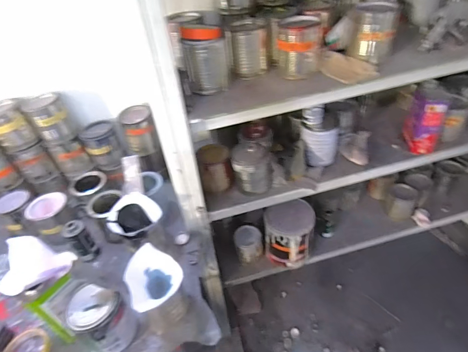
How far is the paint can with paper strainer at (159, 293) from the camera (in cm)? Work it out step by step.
Opposite edges: (130, 258), (183, 316)
Real size ~ 17.0 cm
Size in the image = sqrt((183 - 130)**2 + (316 - 258)**2) = 79 px
Focal length ~ 300 px
Depth = focal length * real size / size in the image = 300 * 17.0 / 79 = 64.6 cm
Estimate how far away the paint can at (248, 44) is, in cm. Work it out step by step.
Opposite edges: (246, 17), (252, 77)
Real size ~ 14.0 cm
Size in the image = sqrt((252 - 246)**2 + (77 - 17)**2) = 60 px
Depth = focal length * real size / size in the image = 300 * 14.0 / 60 = 70.0 cm
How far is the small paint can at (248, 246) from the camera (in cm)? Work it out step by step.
Opposite edges: (248, 224), (248, 263)
Real size ~ 14.1 cm
Size in the image = 263 - 224 = 39 px
Depth = focal length * real size / size in the image = 300 * 14.1 / 39 = 108.5 cm
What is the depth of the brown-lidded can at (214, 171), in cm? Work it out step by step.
Opposite edges: (214, 143), (214, 193)
Real size ~ 14.2 cm
Size in the image = 193 - 143 = 50 px
Depth = focal length * real size / size in the image = 300 * 14.2 / 50 = 85.2 cm
